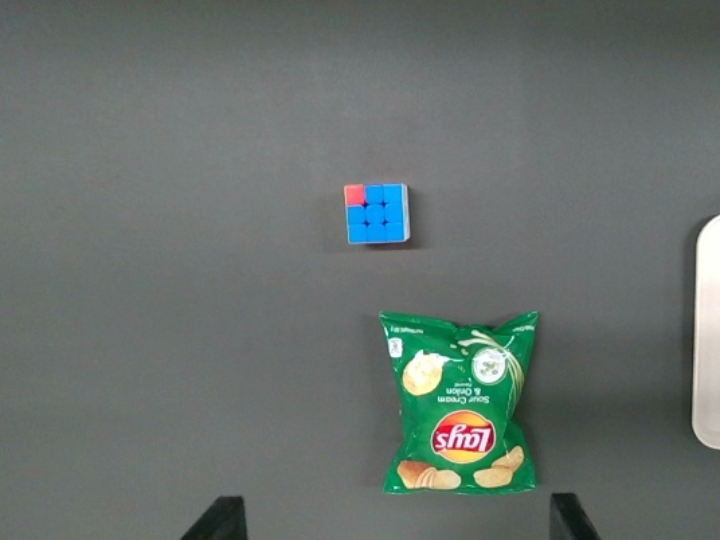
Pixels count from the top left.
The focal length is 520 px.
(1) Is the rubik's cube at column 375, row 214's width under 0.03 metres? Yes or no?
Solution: no
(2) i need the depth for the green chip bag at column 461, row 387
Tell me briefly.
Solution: Roughly 0.53 metres from the viewpoint.
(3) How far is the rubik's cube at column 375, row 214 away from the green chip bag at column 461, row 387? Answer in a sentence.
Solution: The distance is about 0.19 metres.
